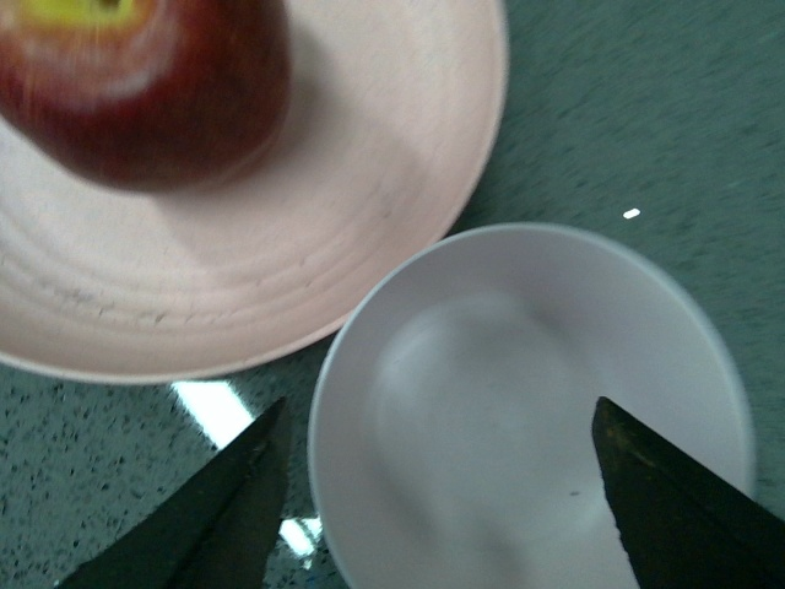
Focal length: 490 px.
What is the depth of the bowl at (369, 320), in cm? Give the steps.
True span ≈ 11.4 cm
Edges: (312, 406), (747, 406)
Span in the image = 747 - 312 = 435 px
Depth = focal length * true span / span in the image = 490 * 11.4 / 435 = 12.8 cm
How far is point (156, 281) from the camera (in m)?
0.17
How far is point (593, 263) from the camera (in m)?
0.13
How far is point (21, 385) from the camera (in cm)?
16.9
